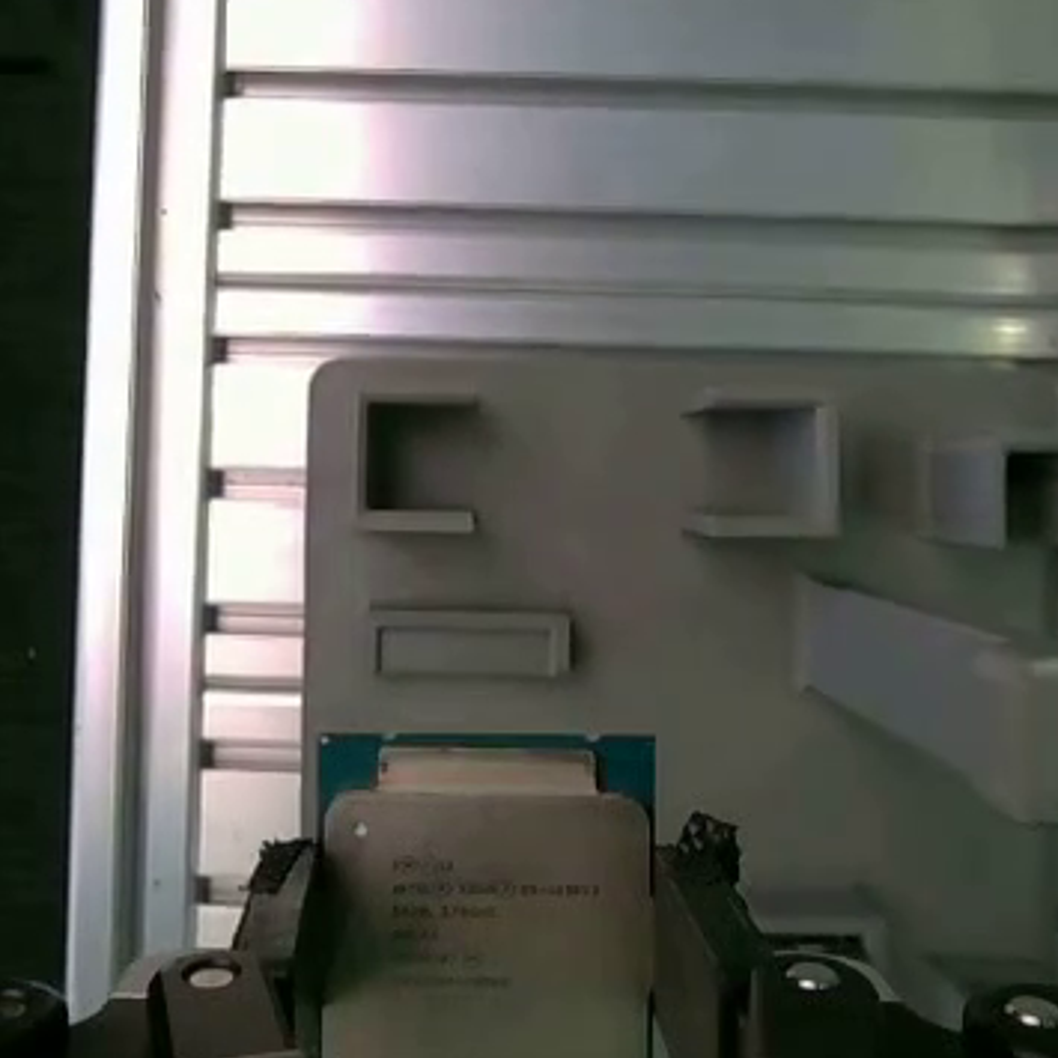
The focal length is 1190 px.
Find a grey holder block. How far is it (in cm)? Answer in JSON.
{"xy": [1056, 737], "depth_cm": 19.9}
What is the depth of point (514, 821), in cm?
15.2
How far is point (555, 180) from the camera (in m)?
0.350
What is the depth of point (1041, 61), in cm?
34.8
